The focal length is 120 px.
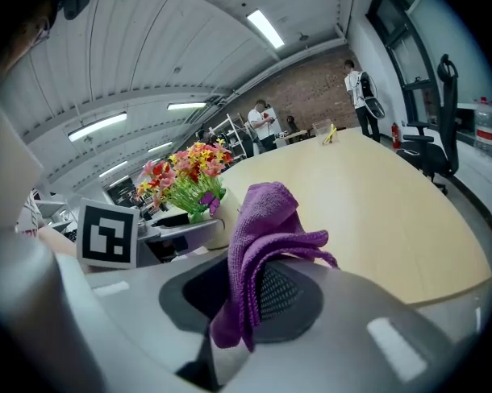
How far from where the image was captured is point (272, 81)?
269.8 centimetres

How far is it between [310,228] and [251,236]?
0.15 m

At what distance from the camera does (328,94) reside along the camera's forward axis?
2.22 metres

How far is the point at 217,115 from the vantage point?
4.28m

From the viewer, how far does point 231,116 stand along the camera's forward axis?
400.4 centimetres

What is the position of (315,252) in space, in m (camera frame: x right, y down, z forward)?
(0.055, 0.046, 0.087)

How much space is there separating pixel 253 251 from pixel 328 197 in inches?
8.59

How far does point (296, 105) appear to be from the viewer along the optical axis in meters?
2.82

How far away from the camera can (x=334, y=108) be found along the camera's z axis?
7.721ft

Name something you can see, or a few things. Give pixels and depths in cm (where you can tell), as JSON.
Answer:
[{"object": "pot", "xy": [229, 211]}, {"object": "cloth", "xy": [266, 230], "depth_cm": 8.7}]

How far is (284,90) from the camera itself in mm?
2718

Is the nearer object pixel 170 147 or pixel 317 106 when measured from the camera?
pixel 317 106

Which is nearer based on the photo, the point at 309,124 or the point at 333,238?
the point at 333,238

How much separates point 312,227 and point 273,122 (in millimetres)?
3326

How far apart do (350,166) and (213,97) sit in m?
4.78

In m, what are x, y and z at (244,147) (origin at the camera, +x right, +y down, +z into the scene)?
(-0.063, -1.602, 3.807)

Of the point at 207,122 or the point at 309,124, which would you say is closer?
the point at 309,124

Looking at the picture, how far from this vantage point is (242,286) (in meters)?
0.08
